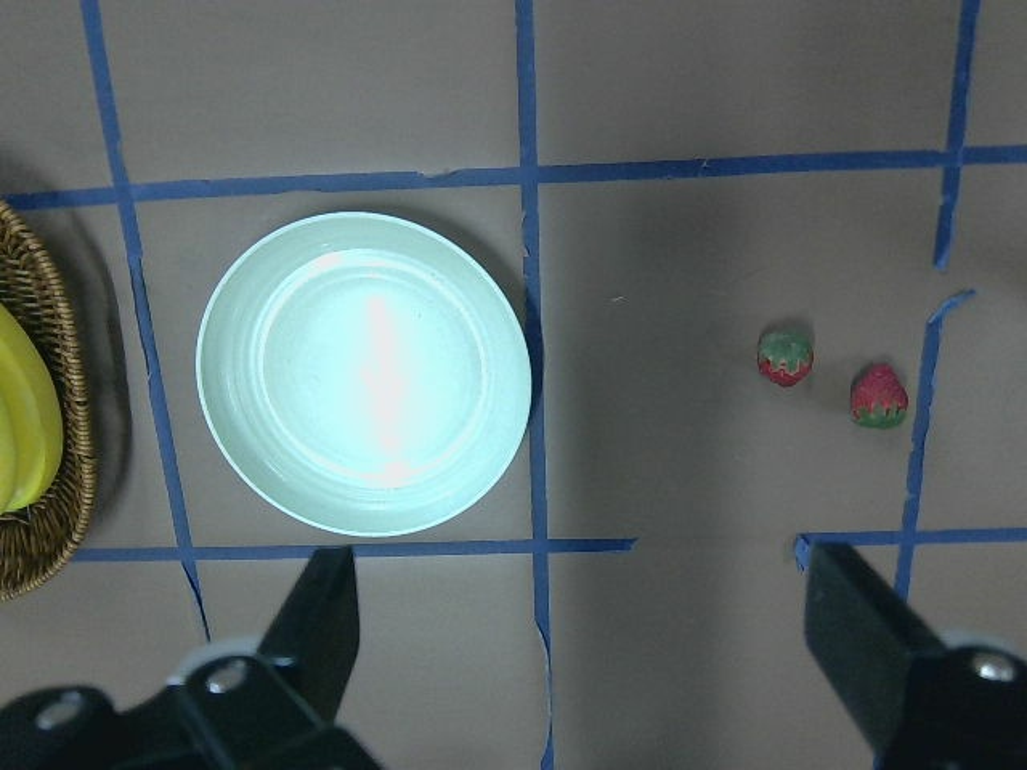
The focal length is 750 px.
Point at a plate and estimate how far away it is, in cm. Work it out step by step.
Location: (365, 369)
Edges: (196, 373), (530, 373)
Size in the image = 530 - 196 = 334 px
Actual size ≈ 19.9 cm
Distance from the camera = focal length · actual size / size in the image = 750 · 19.9 / 334 = 44.7 cm
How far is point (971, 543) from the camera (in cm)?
48.8
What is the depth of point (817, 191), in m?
0.428
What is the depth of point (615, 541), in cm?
49.5
